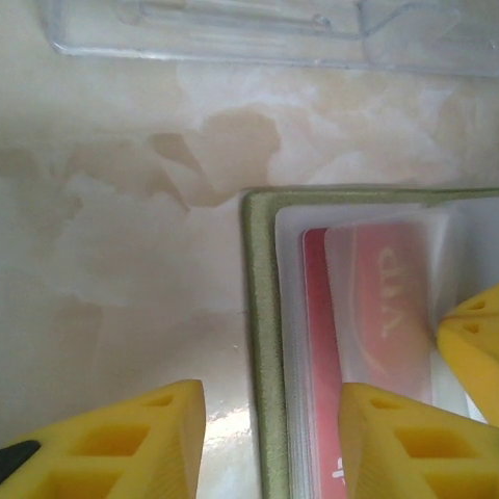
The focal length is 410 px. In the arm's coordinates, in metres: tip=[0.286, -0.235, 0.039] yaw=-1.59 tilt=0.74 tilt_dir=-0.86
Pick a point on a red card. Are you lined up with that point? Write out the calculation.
Red card: at (319, 342)
Going straight down, the gripper lands at: (219, 374)
Error right in the image ≈ 0.035 m
Error up in the image ≈ 0.006 m
Image right, in the arm's axes = (cos(yaw), sin(yaw)) = (cos(-1.59), sin(-1.59)) = (-0.019, -1.000)
Image up, in the arm's axes = (-sin(yaw), cos(yaw)) = (1.000, -0.019)
Move = error right × image right + error up × image up = 0.035 × (-0.019, -1.000) + 0.006 × (1.000, -0.019) = (0.005, -0.035) m
New position = tip + move = (0.286, -0.235) + (0.005, -0.035) = (0.291, -0.270) m
Length of the move = √(0.005² + (-0.035)²) = 0.035 m
Lined up (within 0.02 m)? 0.035 ≥ 0.02, so no
